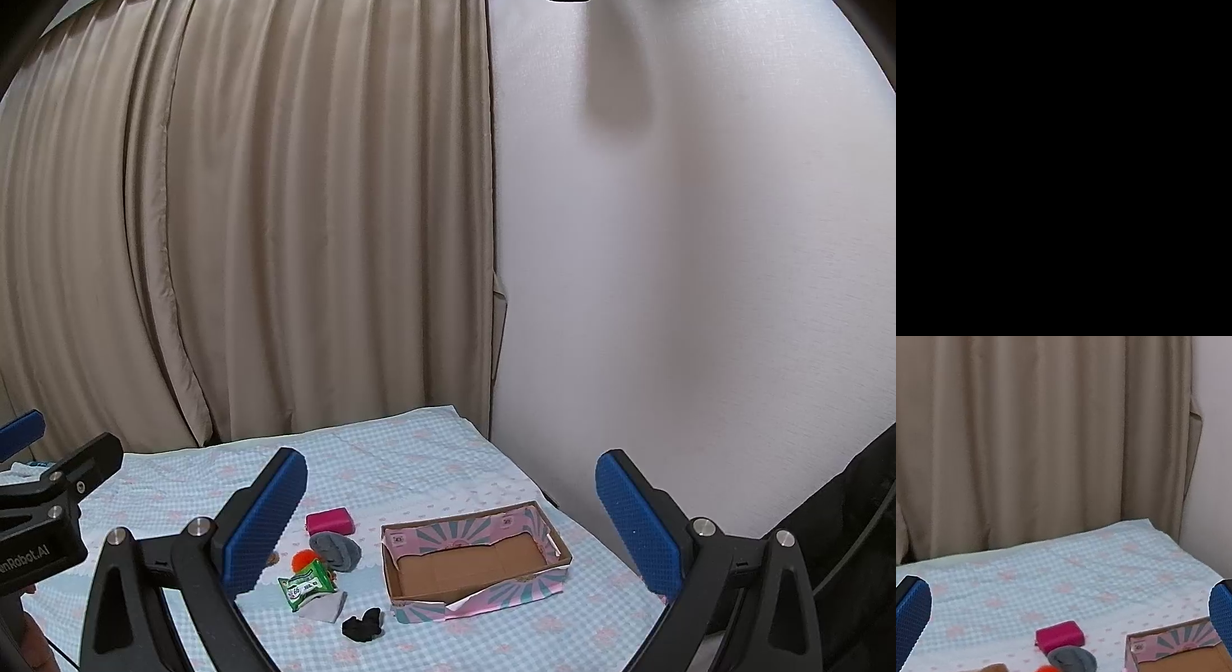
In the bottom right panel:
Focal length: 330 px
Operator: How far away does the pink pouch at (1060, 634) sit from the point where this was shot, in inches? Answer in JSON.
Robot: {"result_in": 28.7}
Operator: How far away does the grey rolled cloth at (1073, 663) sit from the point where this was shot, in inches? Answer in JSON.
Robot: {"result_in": 25.4}
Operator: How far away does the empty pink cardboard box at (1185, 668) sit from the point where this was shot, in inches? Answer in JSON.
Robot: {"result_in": 25.8}
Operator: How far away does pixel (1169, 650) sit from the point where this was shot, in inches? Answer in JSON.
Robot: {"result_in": 26.3}
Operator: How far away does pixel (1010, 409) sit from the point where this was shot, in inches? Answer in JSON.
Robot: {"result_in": 39.7}
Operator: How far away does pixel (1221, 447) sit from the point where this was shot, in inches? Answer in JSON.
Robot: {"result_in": 40.8}
